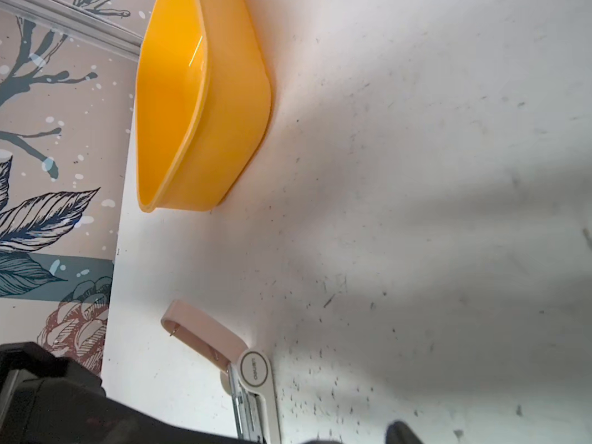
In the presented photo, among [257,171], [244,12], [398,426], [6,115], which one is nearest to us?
[398,426]

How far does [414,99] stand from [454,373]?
11.8cm

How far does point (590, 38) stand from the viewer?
13.7 centimetres

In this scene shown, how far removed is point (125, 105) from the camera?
818 mm

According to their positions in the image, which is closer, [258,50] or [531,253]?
[531,253]

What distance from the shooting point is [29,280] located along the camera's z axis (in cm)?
66.8

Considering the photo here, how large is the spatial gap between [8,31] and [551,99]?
3.008 ft

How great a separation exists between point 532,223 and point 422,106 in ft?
0.238

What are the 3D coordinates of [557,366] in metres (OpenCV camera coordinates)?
(0.084, 0.044, 0.130)

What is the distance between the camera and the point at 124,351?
1.811 feet

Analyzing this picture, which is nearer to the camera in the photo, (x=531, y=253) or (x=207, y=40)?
(x=531, y=253)

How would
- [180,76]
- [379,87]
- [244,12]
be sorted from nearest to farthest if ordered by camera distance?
1. [379,87]
2. [244,12]
3. [180,76]

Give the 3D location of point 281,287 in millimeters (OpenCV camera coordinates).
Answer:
(-11, 42, 255)

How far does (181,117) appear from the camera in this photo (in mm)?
427

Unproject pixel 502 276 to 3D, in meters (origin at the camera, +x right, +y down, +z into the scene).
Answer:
(0.076, 0.019, 0.147)

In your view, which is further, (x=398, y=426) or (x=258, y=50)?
(x=258, y=50)

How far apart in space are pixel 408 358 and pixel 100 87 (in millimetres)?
853

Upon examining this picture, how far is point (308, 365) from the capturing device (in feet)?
0.730

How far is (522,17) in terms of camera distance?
0.156 metres

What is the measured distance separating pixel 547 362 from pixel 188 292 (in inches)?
12.54

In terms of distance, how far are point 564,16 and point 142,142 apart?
34.9 cm

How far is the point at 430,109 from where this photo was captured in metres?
0.182

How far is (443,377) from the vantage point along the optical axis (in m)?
0.159
